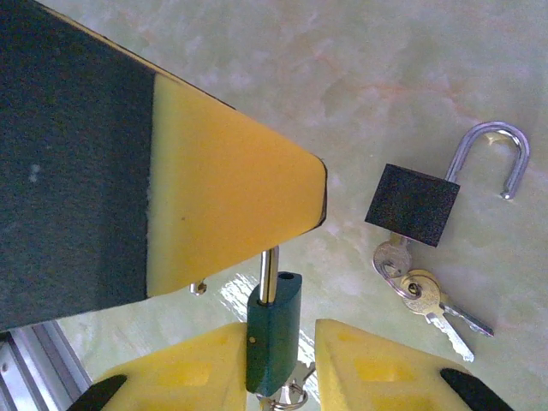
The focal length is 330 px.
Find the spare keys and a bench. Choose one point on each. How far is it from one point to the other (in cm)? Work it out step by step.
Spare keys: at (428, 300), depth ≈ 14.4 cm
Bench: at (411, 77), depth ≈ 15.9 cm
Difference in the image plane ≈ 10.3 cm
Depth difference = 15.9 − 14.4 = 1.5 cm
Distance = √(difference in the image plane² + depth difference²) = √(10.3² + 1.5²) = 10.4 cm
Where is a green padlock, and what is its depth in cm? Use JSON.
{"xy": [272, 338], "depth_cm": 8.1}
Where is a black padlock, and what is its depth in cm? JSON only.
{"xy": [411, 204], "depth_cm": 14.1}
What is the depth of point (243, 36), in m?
0.205
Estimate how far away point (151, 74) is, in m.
0.048
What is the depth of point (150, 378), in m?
0.063
